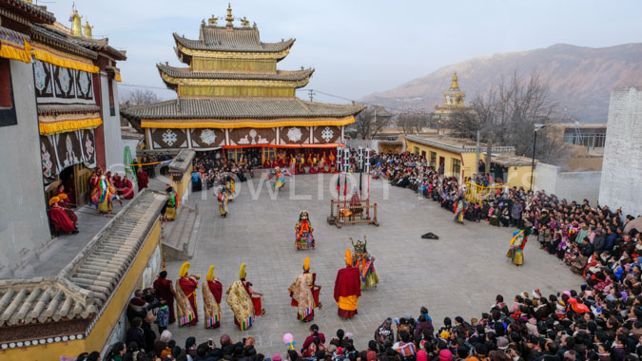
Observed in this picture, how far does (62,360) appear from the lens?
18.5ft

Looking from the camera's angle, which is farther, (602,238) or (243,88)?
(243,88)

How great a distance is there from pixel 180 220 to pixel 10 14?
1081 centimetres

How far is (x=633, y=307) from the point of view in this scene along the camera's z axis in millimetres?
8070

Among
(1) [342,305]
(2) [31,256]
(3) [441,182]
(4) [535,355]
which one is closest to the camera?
(4) [535,355]

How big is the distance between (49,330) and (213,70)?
30.0 metres

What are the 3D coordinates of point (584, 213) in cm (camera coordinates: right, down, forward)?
(932, 116, 1515)

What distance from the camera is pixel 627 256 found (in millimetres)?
11391

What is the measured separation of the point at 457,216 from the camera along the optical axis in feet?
61.6

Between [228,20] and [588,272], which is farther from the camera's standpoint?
[228,20]

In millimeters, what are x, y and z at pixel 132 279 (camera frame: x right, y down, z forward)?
(-3769, 1989, 8570)

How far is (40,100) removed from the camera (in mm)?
9852

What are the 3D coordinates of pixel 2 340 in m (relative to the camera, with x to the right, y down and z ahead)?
(-4.04, 2.03, 5.43)

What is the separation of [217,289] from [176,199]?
28.0ft

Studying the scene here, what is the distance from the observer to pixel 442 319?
33.3ft

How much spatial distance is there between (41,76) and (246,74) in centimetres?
2395

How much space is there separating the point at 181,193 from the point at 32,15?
12267mm

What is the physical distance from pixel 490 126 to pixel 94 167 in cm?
3219

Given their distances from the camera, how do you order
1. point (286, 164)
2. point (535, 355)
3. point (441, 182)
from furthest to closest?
point (286, 164) > point (441, 182) > point (535, 355)

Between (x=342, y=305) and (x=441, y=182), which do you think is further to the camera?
(x=441, y=182)

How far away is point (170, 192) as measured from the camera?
53.7 feet

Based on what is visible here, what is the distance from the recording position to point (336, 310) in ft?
35.0

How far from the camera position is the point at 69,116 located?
11.1 metres
